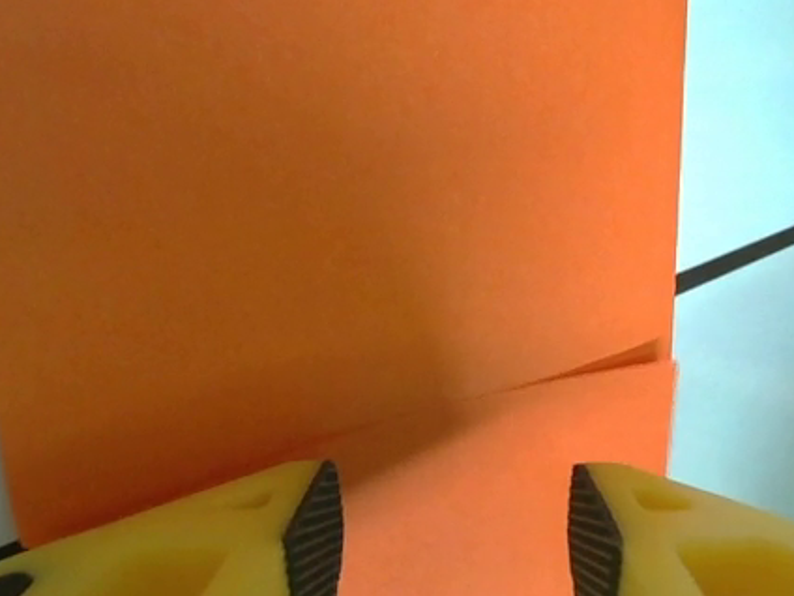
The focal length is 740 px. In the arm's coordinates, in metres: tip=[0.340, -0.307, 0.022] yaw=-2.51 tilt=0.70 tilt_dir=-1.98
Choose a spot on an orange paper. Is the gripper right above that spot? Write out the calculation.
Orange paper: pixel (308, 53)
Going straight down, the gripper lands at: (409, 465)
Offset right in the image ≈ -0.014 m
Offset up in the image ≈ 0.055 m
Image right, in the arm's axes = (cos(yaw), sin(yaw)) = (cos(-2.51), sin(-2.51)) = (-0.807, -0.590)
Image up, in the arm's axes = (-sin(yaw), cos(yaw)) = (0.590, -0.807)
Move = offset right × image right + offset up × image up = -0.014 × (-0.807, -0.590) + 0.055 × (0.590, -0.807) = (0.044, -0.036) m
Target = tip + move = (0.340, -0.307) + (0.044, -0.036) = (0.384, -0.343) m
Distance to move = √(0.044² + (-0.036)²) = 0.057 m
Lined up (within 0.02 m)? 0.057 ≥ 0.02, so no
